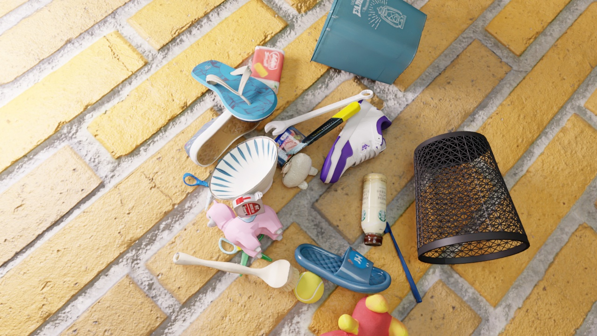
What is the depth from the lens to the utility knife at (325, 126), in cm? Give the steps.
Opposite edges: (289, 154), (359, 103)
Real span parallel to the image plane ≈ 19.8 cm
Span in pixels = √((359 − 289)² + (154 − 103)²) = 87 px
Focal length ≈ 430 px
Distance = focal length × real span ÷ span in pixels = 430 × 19.8 ÷ 87 = 97.9 cm
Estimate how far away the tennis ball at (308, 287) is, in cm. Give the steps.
Opposite edges: (316, 274), (302, 302)
Real span parallel to the image plane ≈ 6.5 cm
Span in pixels = √((316 − 302)² + (302 − 274)²) = 31 px
Distance = focal length × real span ÷ span in pixels = 430 × 6.5 ÷ 31 = 90.2 cm
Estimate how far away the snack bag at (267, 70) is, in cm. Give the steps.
Opposite edges: (283, 51), (275, 93)
Real span parallel to the image plane ≈ 10.8 cm
Span in pixels = √((283 − 275)² + (93 − 51)²) = 43 px
Distance = focal length × real span ÷ span in pixels = 430 × 10.8 ÷ 43 = 108.0 cm
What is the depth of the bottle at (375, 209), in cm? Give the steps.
Opposite edges: (374, 173), (373, 246)
Real span parallel to the image plane ≈ 16.7 cm
Span in pixels = √((374 − 373)² + (246 − 173)²) = 73 px
Distance = focal length × real span ÷ span in pixels = 430 × 16.7 ÷ 73 = 98.4 cm
